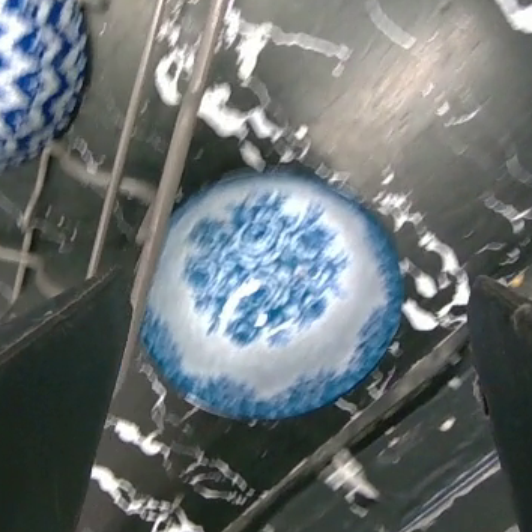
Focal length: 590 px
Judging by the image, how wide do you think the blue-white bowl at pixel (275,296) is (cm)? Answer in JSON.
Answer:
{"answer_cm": 11.3}
